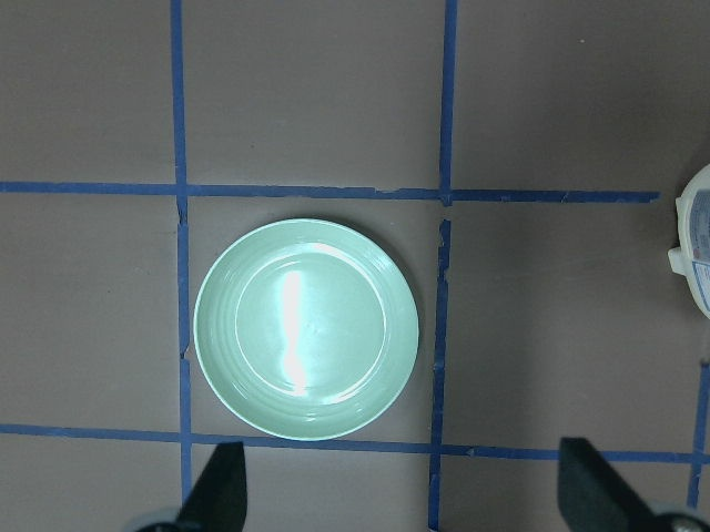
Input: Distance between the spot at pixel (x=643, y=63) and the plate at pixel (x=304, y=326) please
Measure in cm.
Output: approximately 37.7 cm
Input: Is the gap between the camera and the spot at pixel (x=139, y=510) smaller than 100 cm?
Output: yep
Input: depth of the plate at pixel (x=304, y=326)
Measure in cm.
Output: approximately 48.2 cm
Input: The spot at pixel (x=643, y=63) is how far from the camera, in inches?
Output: approximately 17.3 in
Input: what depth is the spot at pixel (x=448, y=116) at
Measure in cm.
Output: approximately 45.3 cm
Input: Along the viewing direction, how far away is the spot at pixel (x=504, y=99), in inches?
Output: approximately 17.7 in
